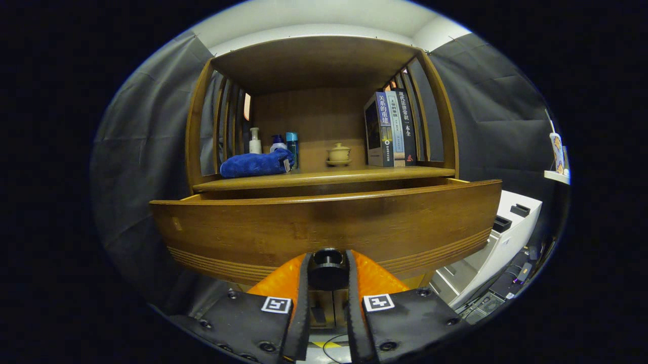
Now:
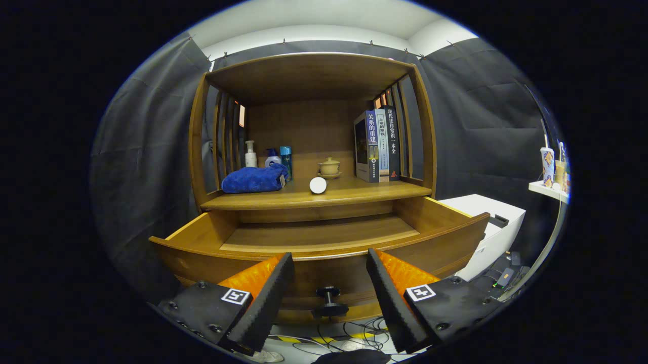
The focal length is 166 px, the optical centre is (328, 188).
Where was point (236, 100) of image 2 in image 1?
[241, 88]
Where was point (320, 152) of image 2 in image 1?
[328, 140]
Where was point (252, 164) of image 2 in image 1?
[256, 151]
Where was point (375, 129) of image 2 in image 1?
[387, 110]
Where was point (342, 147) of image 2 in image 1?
[352, 135]
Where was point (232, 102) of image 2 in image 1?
[237, 89]
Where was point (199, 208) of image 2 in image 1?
[191, 190]
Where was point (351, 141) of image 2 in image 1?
[361, 129]
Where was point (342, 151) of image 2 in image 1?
[353, 139]
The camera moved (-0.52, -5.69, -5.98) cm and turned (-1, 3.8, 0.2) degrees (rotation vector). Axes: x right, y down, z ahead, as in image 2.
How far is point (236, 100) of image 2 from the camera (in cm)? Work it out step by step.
In image 1: (241, 88)
Lens distortion: too large to triangulate
Estimated depth ~ 48.9 cm
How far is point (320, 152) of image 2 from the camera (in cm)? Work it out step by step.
In image 1: (328, 140)
Lens distortion: too large to triangulate
Estimated depth ~ 71.0 cm
